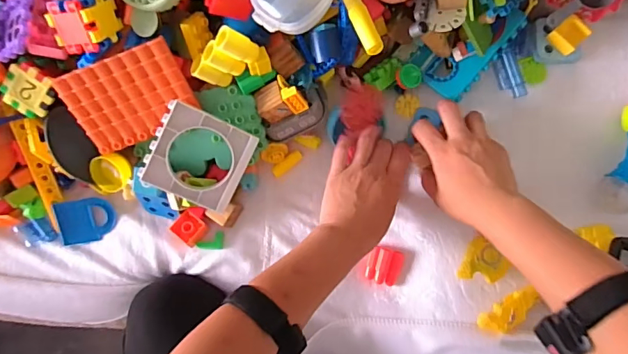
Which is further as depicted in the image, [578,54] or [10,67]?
[578,54]

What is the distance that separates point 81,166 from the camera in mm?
534

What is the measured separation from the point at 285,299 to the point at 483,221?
201 mm

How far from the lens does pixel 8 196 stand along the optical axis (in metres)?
0.543

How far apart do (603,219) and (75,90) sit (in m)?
0.576

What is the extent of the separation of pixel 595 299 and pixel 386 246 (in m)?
0.236

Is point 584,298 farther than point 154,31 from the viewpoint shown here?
No

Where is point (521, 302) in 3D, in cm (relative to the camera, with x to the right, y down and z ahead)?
(22.6, 13.6, 49.4)

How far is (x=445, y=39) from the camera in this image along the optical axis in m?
0.513

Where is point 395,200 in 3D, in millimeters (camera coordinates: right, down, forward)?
(90, 26, 501)

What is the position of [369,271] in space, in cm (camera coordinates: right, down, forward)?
(6.6, 11.2, 53.8)

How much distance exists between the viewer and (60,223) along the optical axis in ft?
1.819

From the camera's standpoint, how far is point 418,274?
53.0 cm

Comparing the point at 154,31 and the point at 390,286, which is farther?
the point at 390,286

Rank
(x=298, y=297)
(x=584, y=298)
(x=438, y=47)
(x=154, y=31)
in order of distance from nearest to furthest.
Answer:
1. (x=584, y=298)
2. (x=298, y=297)
3. (x=154, y=31)
4. (x=438, y=47)

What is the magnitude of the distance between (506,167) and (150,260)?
0.421 m

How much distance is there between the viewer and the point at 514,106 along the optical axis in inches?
20.92

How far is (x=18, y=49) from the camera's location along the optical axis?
1.435 feet

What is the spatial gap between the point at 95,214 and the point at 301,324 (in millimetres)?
312

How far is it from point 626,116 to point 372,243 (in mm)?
312

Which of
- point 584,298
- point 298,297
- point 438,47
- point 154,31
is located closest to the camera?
point 584,298

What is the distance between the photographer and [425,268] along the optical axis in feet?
1.732

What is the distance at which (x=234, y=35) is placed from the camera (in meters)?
0.433
